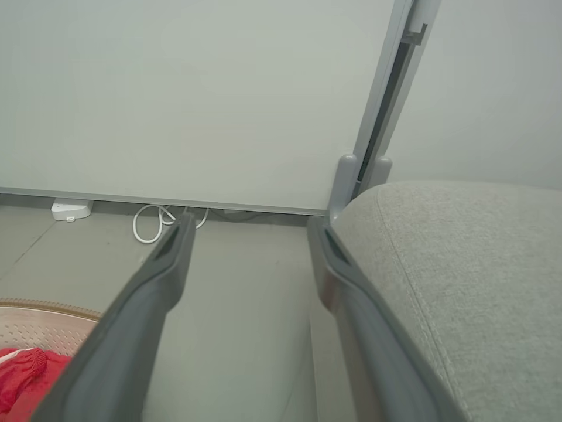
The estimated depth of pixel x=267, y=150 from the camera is 648 mm.
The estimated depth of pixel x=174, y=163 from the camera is 660 mm.
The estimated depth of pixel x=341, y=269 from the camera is 81 mm.
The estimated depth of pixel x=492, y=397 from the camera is 175 mm.
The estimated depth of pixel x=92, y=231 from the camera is 707 mm.
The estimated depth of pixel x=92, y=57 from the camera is 512 mm.
